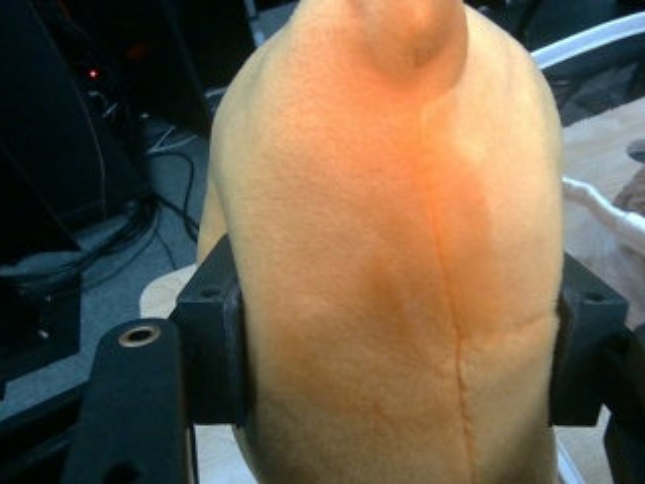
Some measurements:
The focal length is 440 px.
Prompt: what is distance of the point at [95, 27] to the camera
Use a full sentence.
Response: The depth of the point at [95, 27] is 1.62 m.

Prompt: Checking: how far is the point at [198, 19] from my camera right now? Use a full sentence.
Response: Measured from the camera, the point at [198, 19] is 1.75 m away.

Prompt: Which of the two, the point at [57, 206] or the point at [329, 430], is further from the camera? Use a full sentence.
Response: Given the point at [57, 206] and the point at [329, 430], the farther one from the lens is the point at [57, 206].

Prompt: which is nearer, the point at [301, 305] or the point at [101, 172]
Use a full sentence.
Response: Depth-wise, of the point at [301, 305] and the point at [101, 172], the nearer is the point at [301, 305].

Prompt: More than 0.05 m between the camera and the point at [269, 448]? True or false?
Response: true

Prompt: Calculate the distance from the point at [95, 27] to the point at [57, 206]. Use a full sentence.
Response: Taking depth into account, the point at [95, 27] and the point at [57, 206] are 0.71 m apart.

